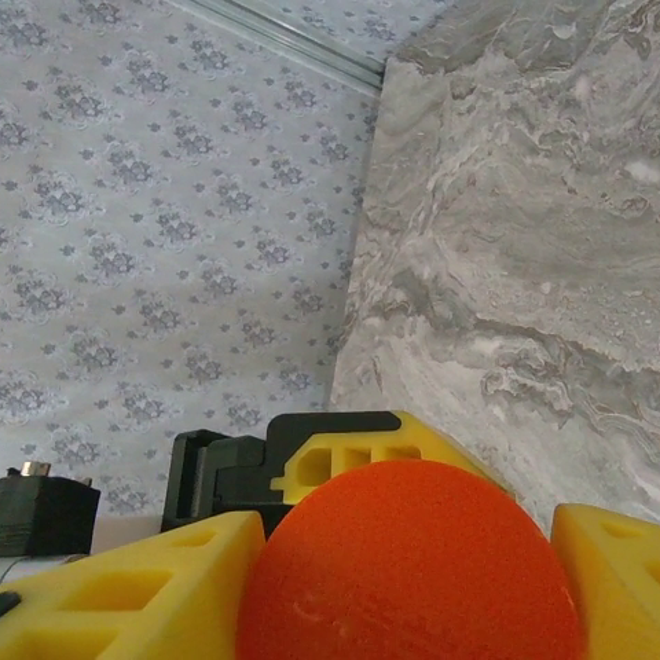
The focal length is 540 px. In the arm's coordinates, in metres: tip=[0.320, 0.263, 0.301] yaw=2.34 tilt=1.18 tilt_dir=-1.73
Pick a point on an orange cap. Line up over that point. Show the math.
Orange cap: pixel (409, 569)
Going straight down, the gripper lands at: (408, 533)
Error right in the picture ≈ 0.016 m
Error up in the picture ≈ -0.005 m
Picture right, in the arm's axes = (cos(yaw), sin(yaw)) = (cos(2.34), sin(2.34)) = (-0.696, 0.718)
Picture up, in the arm's axes = (-sin(yaw), cos(yaw)) = (-0.718, -0.696)
Move = error right × picture right + error up × picture up = 0.016 × (-0.696, 0.718) + (-0.005) × (-0.718, -0.696) = (-0.008, 0.015) m
New position = tip + move = (0.320, 0.263) + (-0.008, 0.015) = (0.312, 0.278) m
Length of the move = √((-0.008)² + 0.015²) = 0.017 m
Lined up already (within 0.02 m)? 0.017 < 0.02, so yes
